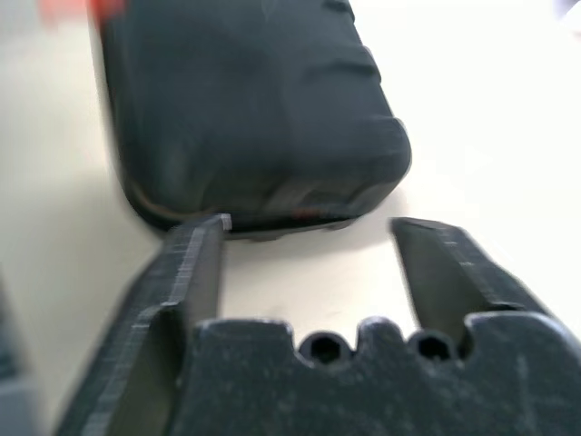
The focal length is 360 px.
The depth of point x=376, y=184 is 16 cm.
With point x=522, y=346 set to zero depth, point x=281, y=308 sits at 11 cm.
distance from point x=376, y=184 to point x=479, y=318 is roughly 11 cm
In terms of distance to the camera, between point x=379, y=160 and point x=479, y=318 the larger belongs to point x=379, y=160.
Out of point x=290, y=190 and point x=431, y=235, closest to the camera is point x=431, y=235.
